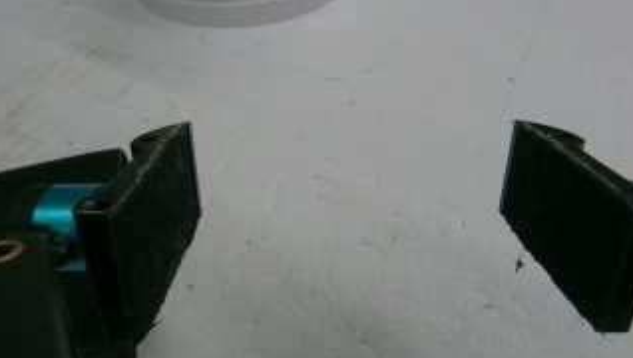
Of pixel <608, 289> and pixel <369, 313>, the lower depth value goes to pixel <608, 289>.
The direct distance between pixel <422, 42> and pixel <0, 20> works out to 282 mm.
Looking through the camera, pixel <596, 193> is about 82 mm away.
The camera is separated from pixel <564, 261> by 91 mm.
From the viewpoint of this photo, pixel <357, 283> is 159 mm away.
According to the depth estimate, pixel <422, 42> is 257 mm from the camera.
